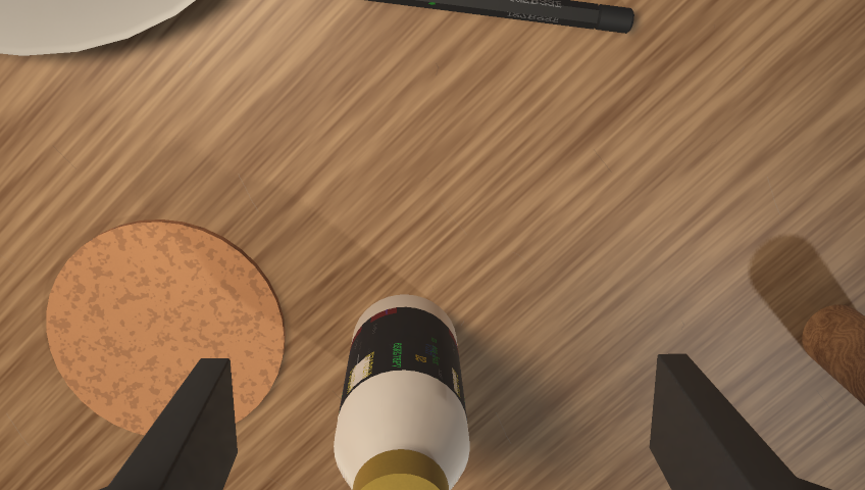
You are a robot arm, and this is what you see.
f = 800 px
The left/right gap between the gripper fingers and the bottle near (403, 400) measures 0.4 inches to the left.
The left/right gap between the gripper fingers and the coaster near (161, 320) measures 4.5 inches to the left.
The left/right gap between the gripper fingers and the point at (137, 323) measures 5.0 inches to the left.
